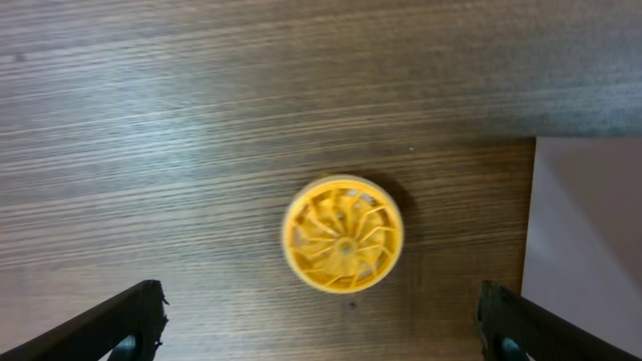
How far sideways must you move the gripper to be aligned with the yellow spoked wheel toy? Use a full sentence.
Seen from the wrist camera, the yellow spoked wheel toy is offset from the fingertips by 10 mm to the right.
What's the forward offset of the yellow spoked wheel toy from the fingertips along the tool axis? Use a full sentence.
The forward distance from the fingertips along the gripper's axis to the yellow spoked wheel toy is 44 mm.
